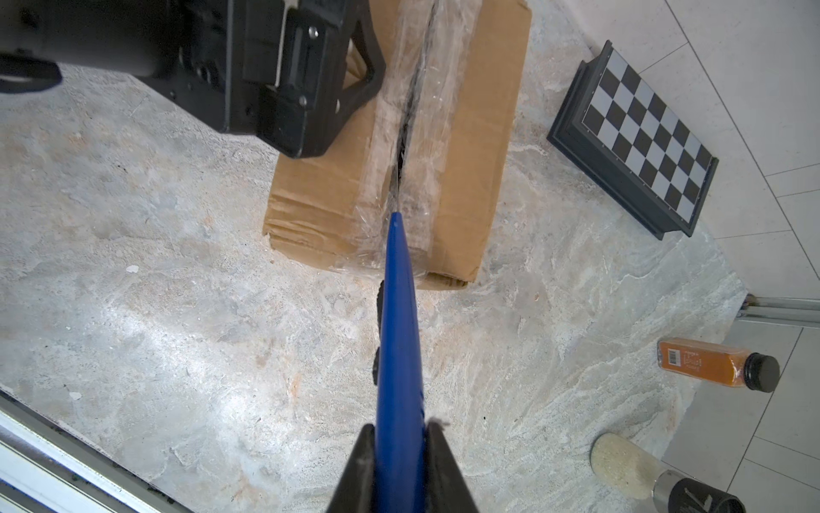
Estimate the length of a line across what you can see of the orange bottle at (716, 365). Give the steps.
True size: about 4.6 cm
Opposite edges: (714, 381), (721, 345)
Size in pixels = sqrt((721 - 714)^2 + (381 - 345)^2) = 37 px
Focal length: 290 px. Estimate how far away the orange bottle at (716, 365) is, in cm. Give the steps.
Depth = focal length * true size / size in pixels = 290 * 4.6 / 37 = 36.1 cm
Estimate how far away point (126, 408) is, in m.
0.259
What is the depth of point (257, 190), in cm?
28.9
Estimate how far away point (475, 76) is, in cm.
17.7
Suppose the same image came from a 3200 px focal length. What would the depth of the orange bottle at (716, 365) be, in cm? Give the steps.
Depth = focal length * true size / size in pixels = 3200 * 4.6 / 37 = 397.8 cm
